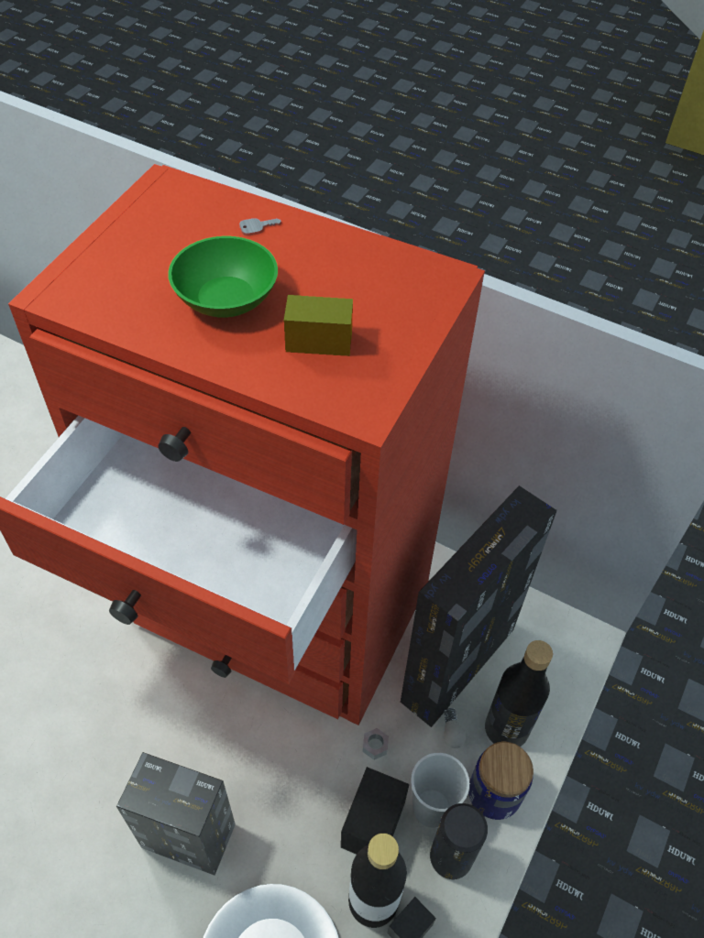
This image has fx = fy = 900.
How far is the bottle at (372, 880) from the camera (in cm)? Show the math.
Actual span ≈ 5.8 cm
Edge pixels: (350, 878), (405, 883)
Apparent span = sqrt((405 - 350)^2 + (883 - 878)^2) = 55 px
Depth = focal length * actual span / apparent span = 900 * 5.8 / 55 = 94.9 cm
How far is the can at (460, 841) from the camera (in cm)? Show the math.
Actual span ≈ 5.1 cm
Edge pixels: (435, 833), (480, 849)
Apparent span = sqrt((480 - 435)^2 + (849 - 833)^2) = 48 px
Depth = focal length * actual span / apparent span = 900 * 5.1 / 48 = 95.6 cm
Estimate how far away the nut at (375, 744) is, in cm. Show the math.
Actual span ≈ 3.9 cm
Edge pixels: (374, 759), (377, 728)
Apparent span = sqrt((377 - 374)^2 + (759 - 728)^2) = 31 px
Depth = focal length * actual span / apparent span = 900 * 3.9 / 31 = 113.2 cm
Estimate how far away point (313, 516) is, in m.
0.964
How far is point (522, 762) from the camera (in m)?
1.082
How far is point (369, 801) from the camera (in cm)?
107.3
